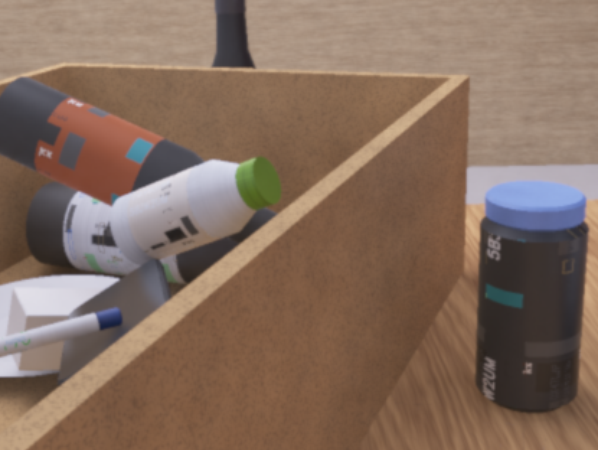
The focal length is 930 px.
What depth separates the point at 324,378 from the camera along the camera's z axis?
0.490 meters

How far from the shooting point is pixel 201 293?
1.154ft

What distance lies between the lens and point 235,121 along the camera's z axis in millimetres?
847

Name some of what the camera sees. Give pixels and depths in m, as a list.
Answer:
- jar [530,294]: 0.565 m
- bottle [88,146]: 0.632 m

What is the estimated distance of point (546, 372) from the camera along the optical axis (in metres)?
0.581

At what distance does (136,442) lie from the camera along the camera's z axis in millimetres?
309
